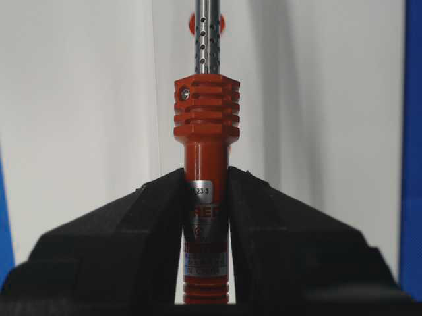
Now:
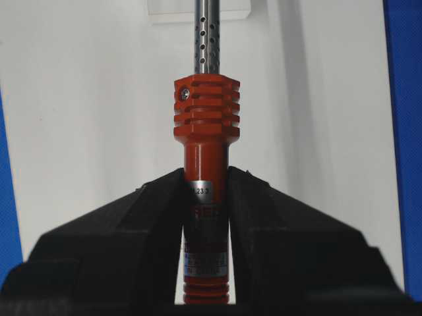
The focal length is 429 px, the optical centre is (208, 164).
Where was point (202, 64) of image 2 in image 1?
moved
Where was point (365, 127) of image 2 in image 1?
out of view
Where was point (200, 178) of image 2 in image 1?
moved
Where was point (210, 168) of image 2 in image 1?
moved
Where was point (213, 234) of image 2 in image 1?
moved
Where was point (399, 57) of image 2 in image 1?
out of view
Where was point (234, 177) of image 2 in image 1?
on the gripper
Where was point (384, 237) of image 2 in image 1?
out of view
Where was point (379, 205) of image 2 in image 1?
out of view
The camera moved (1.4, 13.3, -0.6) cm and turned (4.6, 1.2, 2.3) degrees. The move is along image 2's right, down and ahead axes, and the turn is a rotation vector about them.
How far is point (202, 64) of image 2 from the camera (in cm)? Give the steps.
Same point in image 1: it moved, so can't triangulate
Estimated depth ≈ 15.5 cm
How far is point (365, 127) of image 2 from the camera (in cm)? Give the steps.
Same point in image 1: out of view, so can't triangulate
Estimated depth ≈ 26.1 cm
